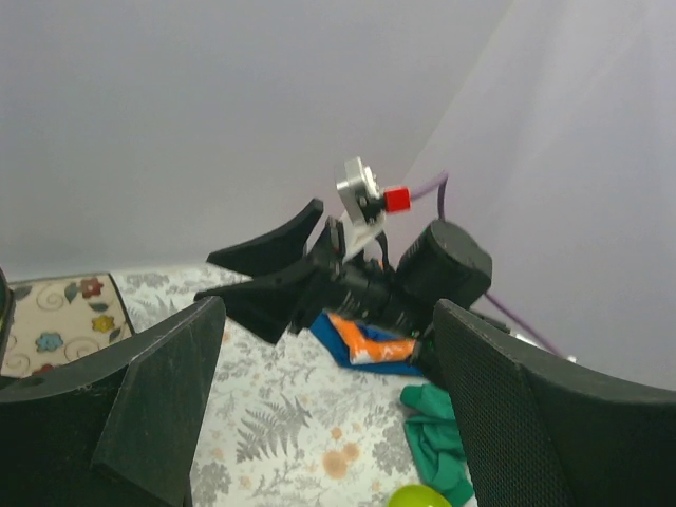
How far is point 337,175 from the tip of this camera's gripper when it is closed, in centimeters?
19.7

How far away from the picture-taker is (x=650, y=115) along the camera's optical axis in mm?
655

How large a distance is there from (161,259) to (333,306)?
23.59 inches

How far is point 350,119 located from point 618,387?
0.830 metres

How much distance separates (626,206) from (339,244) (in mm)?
604

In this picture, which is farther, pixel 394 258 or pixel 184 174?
pixel 394 258

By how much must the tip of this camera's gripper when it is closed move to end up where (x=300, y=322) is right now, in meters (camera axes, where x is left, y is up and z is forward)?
(0.024, -0.040, 0.217)

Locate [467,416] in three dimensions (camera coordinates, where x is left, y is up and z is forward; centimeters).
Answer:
(-3.7, -4.3, 11.2)

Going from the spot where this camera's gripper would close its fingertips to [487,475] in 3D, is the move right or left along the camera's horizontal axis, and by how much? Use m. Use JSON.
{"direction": "right", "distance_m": 0.039}

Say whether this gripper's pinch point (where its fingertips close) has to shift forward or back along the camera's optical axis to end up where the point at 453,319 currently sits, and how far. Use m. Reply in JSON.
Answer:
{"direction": "back", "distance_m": 0.026}

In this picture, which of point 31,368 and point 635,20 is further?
point 635,20

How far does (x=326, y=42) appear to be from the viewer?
693mm

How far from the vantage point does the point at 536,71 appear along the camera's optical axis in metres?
0.790

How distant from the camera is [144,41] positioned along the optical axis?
0.559 m

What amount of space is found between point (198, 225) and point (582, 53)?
781 millimetres

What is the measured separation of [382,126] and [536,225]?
0.378 metres

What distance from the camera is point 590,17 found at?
27.96 inches

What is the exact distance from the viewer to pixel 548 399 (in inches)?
2.77

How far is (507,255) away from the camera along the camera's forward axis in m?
0.866

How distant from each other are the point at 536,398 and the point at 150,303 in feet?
2.585

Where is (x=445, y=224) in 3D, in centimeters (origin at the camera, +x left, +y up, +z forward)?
(-10.1, 2.9, 36.2)

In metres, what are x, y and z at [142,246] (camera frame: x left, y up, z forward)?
(0.366, 0.021, 0.804)

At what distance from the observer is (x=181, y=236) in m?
0.834

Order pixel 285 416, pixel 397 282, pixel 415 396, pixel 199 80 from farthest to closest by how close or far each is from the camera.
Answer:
pixel 415 396, pixel 285 416, pixel 199 80, pixel 397 282

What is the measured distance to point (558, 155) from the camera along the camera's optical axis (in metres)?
0.770

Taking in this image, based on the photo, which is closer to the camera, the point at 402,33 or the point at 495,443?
the point at 495,443

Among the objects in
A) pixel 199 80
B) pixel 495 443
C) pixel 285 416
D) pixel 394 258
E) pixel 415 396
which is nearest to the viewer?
pixel 495 443
